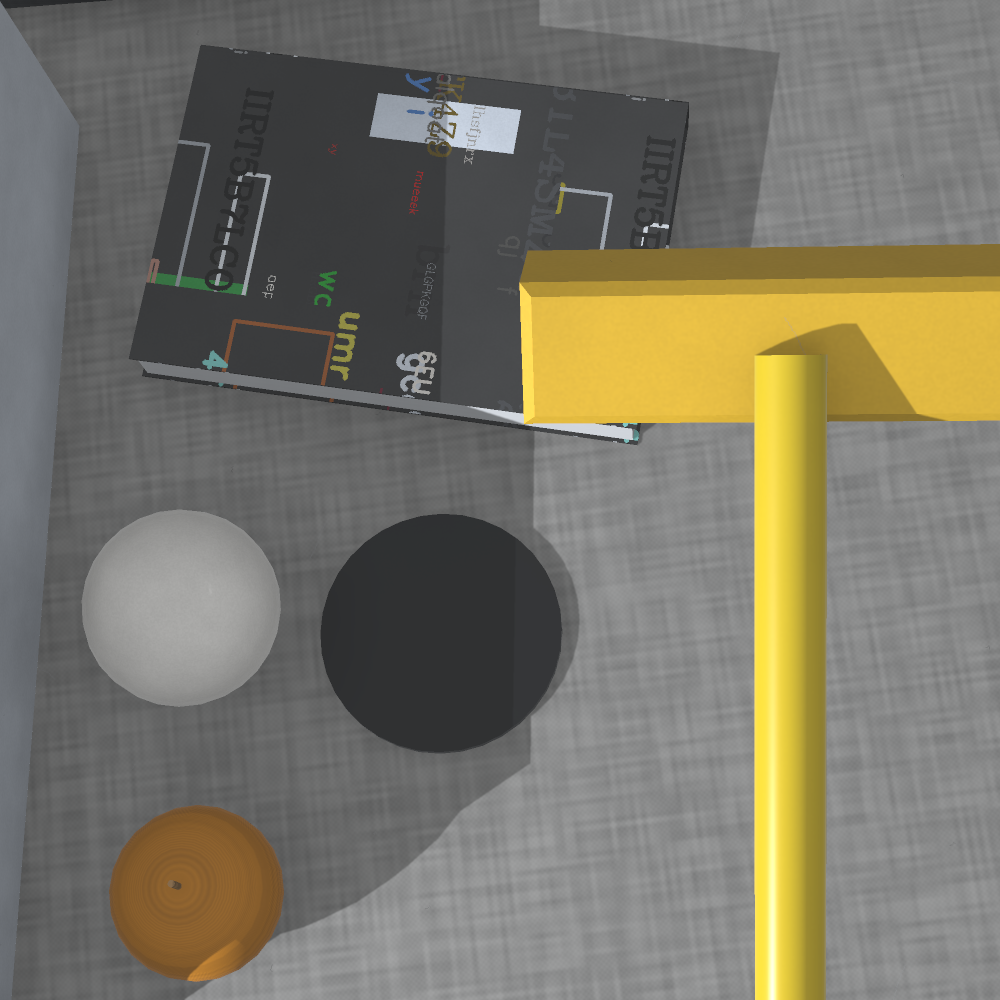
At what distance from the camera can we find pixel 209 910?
699mm

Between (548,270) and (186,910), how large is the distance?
0.416 meters

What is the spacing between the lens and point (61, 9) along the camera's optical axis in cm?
86.2

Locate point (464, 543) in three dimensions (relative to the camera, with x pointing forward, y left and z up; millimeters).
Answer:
(780, 14, -17)

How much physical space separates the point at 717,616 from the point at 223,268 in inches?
9.35

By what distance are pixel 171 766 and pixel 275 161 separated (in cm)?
24.3

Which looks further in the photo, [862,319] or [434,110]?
[434,110]

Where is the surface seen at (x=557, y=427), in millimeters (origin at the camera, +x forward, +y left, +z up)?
(789, -22, 28)

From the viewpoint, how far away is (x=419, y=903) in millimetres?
749

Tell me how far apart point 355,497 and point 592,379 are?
459 millimetres

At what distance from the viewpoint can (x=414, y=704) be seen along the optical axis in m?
0.765

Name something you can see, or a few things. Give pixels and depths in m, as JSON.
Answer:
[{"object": "coaster", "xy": [441, 633], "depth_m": 0.771}, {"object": "book", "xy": [388, 228], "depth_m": 0.798}]

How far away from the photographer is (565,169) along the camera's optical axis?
2.621 feet

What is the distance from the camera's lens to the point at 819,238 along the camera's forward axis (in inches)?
31.72

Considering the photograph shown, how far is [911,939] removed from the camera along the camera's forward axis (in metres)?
0.731

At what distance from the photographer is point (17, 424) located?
76.3cm

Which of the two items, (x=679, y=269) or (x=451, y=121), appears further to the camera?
(x=451, y=121)

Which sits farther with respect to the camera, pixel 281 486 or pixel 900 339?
pixel 281 486
